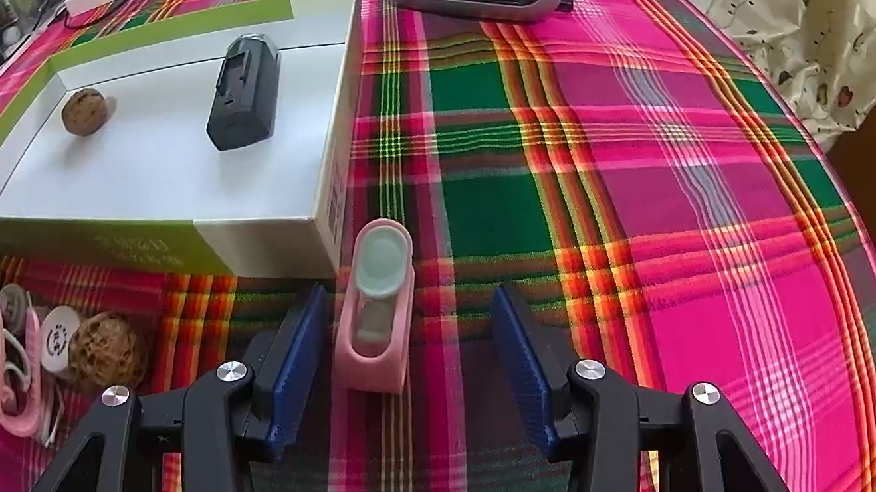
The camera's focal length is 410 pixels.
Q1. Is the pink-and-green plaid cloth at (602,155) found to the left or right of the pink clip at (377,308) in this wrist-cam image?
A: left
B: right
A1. B

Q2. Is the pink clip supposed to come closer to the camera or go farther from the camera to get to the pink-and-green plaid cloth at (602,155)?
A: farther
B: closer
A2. A

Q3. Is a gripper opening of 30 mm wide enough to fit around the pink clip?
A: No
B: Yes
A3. B

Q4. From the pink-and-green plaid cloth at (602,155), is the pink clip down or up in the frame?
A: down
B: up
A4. A

